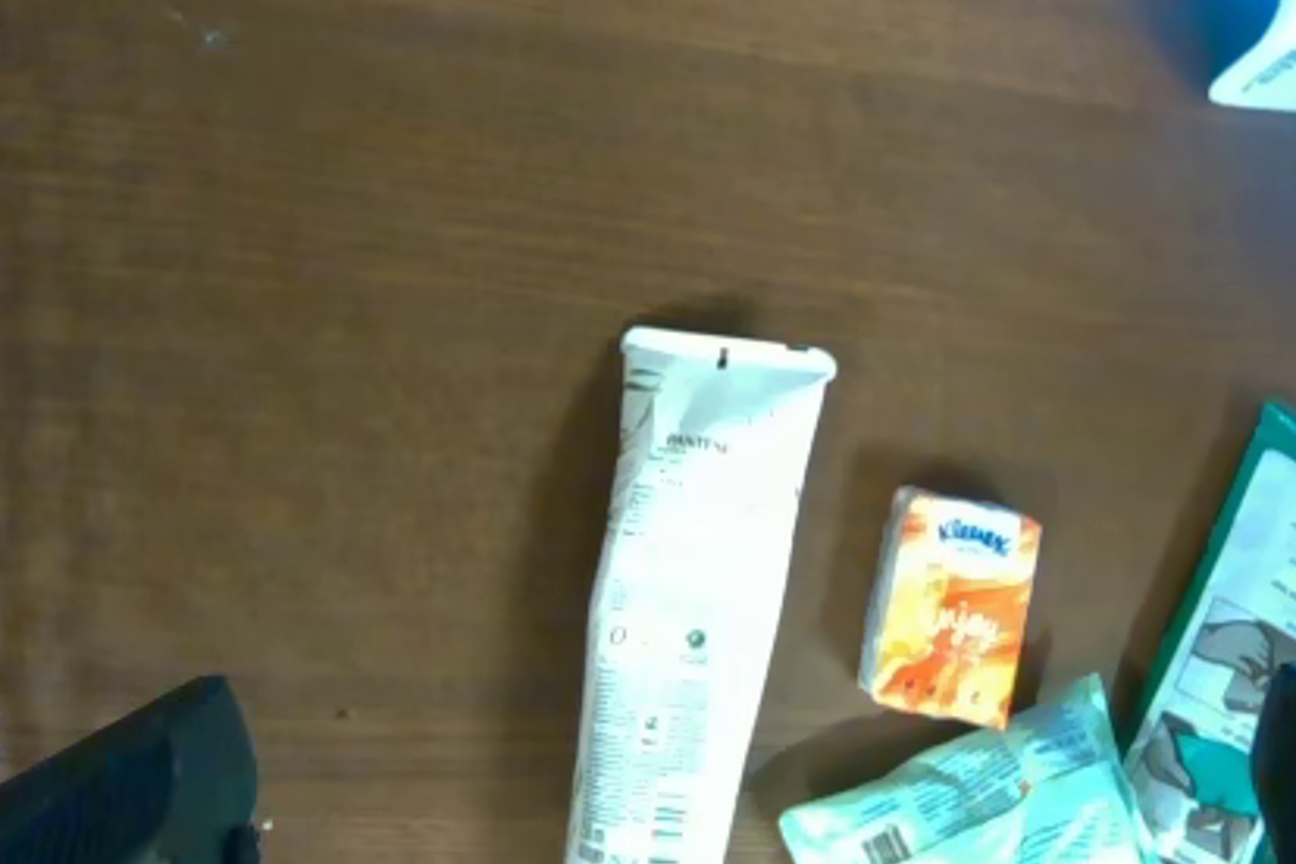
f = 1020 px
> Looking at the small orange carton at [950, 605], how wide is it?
~5.5 cm.
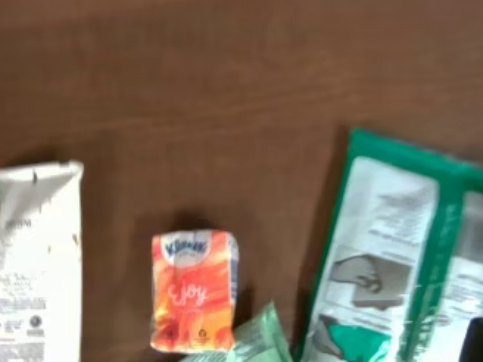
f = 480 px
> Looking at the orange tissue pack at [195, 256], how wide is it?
~5.4 cm.
